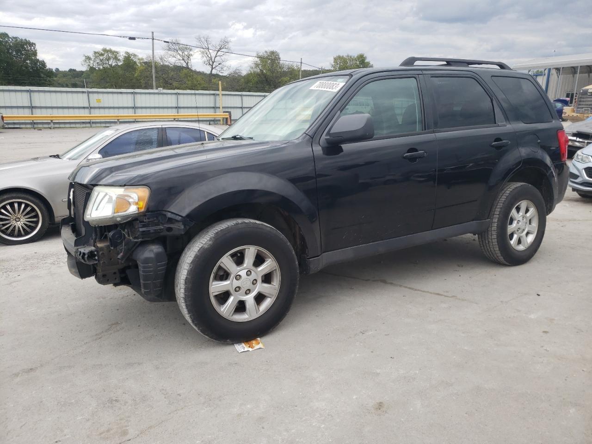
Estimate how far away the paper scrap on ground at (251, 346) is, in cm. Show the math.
Edges: (235, 349), (262, 342)
Real size ≈ 18.6 cm
Apparent size = √((262 − 235)² + (349 − 342)²) = 28 px
Focal length ≈ 500 px
Distance from the camera = focal length × real size ÷ apparent size = 500 × 18.6 ÷ 28 = 332.1 cm
